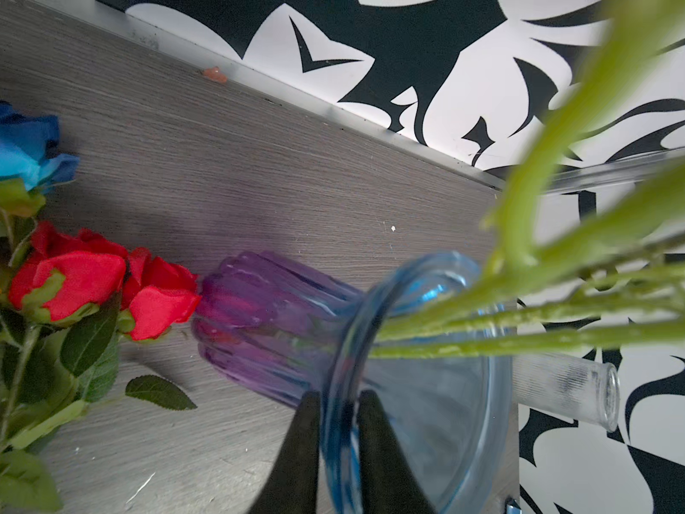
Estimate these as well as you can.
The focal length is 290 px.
Between point x=380, y=430 and point x=405, y=180, the one closer to the camera is point x=380, y=430.
The nearer to the camera, of point x=645, y=462 and point x=82, y=413, is point x=82, y=413.
The depth gap between point x=76, y=108 and the farther point x=578, y=206 is 41.1cm.
The range from the camera to point x=602, y=372 is 33.0cm.
Measured in 3D, the distance from point x=405, y=180 to point x=380, y=430 is 40.1cm.
The estimated distance from point x=602, y=372 to point x=82, y=413 is 47.9cm.
